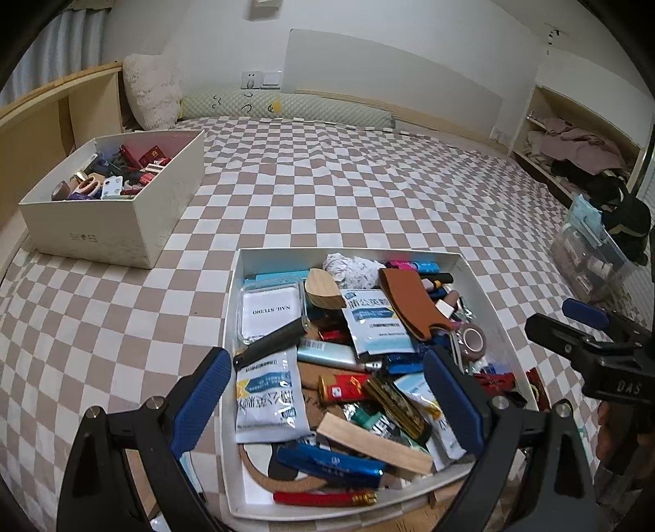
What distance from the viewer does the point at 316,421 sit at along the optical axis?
0.602 feet

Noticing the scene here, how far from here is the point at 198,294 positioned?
0.926 ft

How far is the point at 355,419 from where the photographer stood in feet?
0.590

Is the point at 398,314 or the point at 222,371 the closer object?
the point at 222,371

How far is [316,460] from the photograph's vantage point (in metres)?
0.150

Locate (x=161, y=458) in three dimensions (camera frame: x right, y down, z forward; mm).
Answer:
(-43, 46, 42)

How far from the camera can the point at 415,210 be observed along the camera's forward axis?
1.585 feet

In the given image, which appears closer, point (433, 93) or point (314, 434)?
point (314, 434)

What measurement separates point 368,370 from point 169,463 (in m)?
0.194

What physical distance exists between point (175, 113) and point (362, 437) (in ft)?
3.466

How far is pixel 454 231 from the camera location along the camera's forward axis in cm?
46.5

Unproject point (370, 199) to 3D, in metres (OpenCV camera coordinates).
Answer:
(0.091, -0.160, 0.479)

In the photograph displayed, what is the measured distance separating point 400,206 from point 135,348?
19.92 inches

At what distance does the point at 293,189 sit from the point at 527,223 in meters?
0.718

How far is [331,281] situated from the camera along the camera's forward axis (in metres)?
0.260

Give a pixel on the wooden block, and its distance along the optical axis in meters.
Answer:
[375, 444], 0.155 meters

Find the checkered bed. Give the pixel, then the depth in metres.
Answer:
[348,184], 0.507 metres

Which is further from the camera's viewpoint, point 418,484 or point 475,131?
point 475,131

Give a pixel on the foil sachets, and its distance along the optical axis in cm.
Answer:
(270, 395), 18.4 cm

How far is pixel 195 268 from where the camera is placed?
0.309 m
